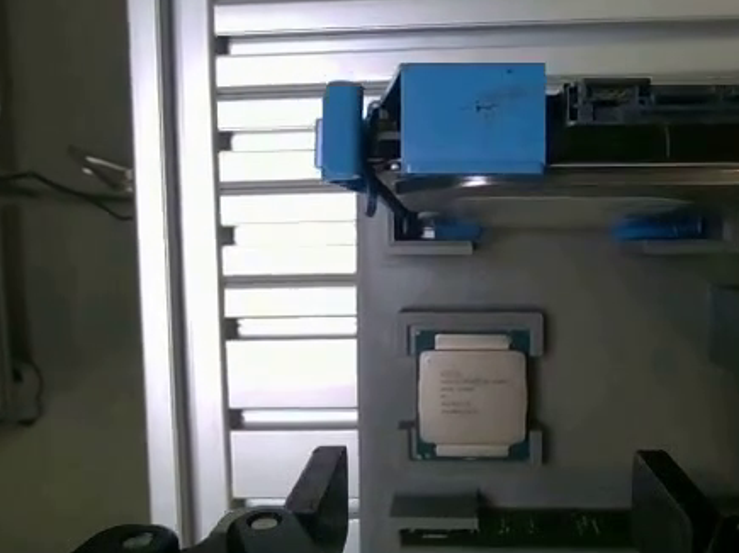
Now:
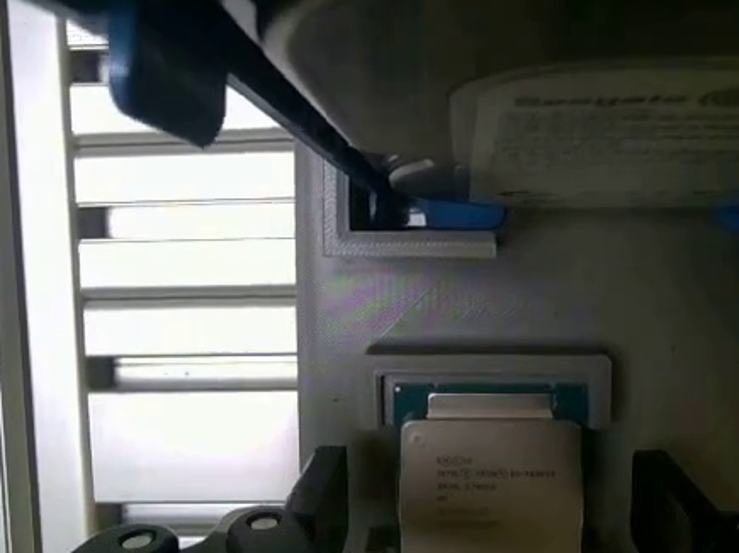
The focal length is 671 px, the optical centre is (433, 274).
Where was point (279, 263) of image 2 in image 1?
[345, 260]
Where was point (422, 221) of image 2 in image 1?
[432, 235]
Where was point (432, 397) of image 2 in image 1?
[437, 337]
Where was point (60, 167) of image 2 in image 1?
[211, 201]
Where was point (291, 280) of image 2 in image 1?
[353, 270]
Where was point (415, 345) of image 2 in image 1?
[427, 308]
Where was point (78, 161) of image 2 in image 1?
[223, 198]
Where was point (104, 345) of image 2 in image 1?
[236, 311]
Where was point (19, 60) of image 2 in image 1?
[185, 136]
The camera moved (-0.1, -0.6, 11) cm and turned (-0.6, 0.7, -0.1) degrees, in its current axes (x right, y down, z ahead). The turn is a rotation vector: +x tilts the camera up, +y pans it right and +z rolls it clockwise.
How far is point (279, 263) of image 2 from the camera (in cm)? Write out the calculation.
In image 1: (345, 260)
Lens distortion: small
Without the rotation = (345, 260) rotated by (0.6, -0.7, 0.1) degrees = (337, 253)
Parallax in x = 337 − 279 = 58 px
Pixels from centre = 337 − 433 = -96 px
Depth = (focal length × move right − pixels from centre × move ahead) / parallax = (671 × (-0.1) − (-96) × 11) / 58 = (-67.1 − (-1056)) / 58 = 988.9 / 58 = 17.1 cm
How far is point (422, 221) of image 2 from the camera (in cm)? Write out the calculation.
In image 1: (432, 235)
Lens distortion: small
Without the rotation = (432, 235) rotated by (0.6, -0.7, 0.1) degrees = (424, 228)
Parallax in y = 228 − 221 = 7 px, too small to triangulate
Depth ≈ 15.9 cm
